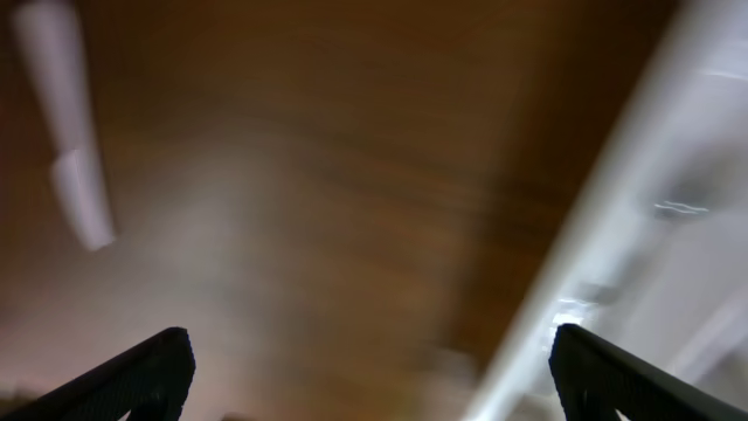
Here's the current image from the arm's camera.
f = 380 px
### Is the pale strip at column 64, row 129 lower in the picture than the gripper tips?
no

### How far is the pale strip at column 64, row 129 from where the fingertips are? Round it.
roughly 11 in

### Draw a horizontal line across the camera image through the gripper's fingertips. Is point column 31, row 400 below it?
yes

